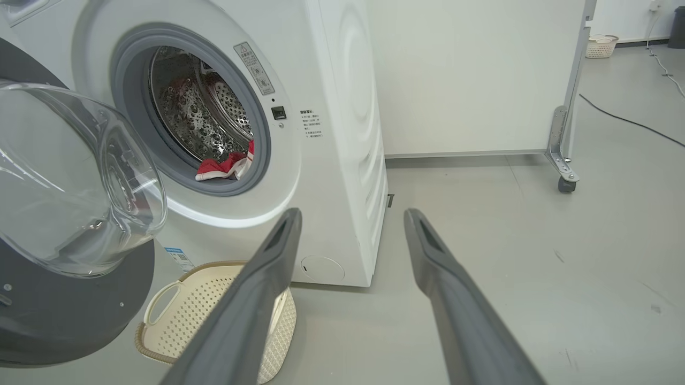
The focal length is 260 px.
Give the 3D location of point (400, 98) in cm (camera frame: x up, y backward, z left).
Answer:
(39.5, -94.2, -20.6)

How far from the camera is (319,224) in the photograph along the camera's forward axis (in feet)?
1.837

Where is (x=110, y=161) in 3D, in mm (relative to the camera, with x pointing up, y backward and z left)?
(73, -399, 354)

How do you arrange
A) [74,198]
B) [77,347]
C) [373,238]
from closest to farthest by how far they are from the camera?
[77,347]
[74,198]
[373,238]

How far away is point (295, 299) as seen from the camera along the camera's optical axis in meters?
0.708

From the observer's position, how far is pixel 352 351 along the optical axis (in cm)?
56.8

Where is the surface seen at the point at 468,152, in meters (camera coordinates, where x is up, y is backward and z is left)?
(0.221, -1.018, -0.484)

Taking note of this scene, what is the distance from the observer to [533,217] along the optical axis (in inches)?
31.43

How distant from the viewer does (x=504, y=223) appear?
80.2cm

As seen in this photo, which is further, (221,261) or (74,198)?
(221,261)

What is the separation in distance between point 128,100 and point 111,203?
0.253m

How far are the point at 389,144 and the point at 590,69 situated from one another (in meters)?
1.887

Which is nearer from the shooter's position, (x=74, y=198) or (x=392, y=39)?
(x=74, y=198)

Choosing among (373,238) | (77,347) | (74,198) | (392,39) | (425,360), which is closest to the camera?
(77,347)

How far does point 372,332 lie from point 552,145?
909mm

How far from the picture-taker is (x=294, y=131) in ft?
1.481

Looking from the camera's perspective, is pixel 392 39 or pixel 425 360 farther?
pixel 392 39

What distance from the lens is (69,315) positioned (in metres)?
0.296

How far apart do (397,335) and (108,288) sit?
0.528 m

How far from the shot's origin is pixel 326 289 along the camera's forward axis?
2.361 ft

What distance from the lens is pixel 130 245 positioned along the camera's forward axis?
0.396 m

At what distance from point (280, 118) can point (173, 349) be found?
533 millimetres

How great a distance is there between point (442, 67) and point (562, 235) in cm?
61.9
